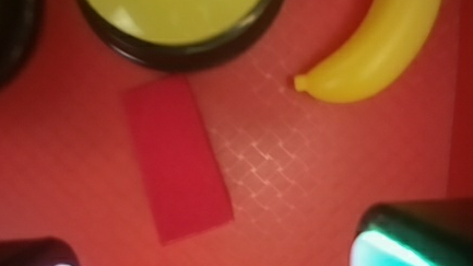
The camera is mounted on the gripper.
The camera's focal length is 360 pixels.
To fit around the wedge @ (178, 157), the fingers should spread 0.03 m.
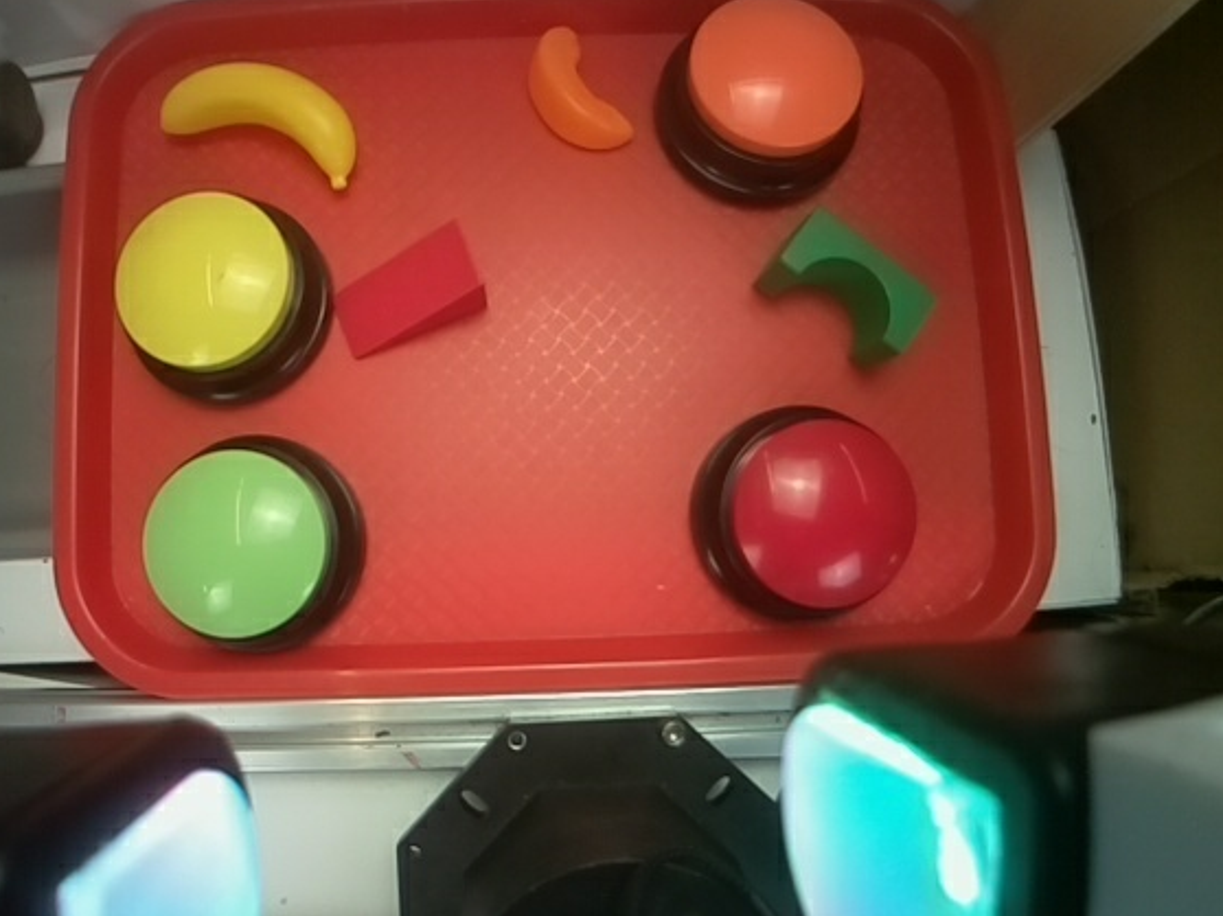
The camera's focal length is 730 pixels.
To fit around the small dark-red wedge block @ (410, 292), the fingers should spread 0.03 m.
